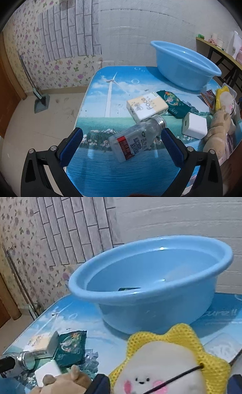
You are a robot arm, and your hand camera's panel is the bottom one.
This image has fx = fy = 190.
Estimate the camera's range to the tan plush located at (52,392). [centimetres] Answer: 15.6 centimetres, roughly.
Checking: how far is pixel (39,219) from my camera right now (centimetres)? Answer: About 113.6 centimetres from the camera.
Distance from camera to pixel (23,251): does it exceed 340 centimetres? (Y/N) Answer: N
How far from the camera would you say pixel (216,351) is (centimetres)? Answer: Roughly 17.1 centimetres.
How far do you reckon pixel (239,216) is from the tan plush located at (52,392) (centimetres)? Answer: 78.6 centimetres
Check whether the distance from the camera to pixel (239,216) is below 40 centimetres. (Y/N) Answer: N
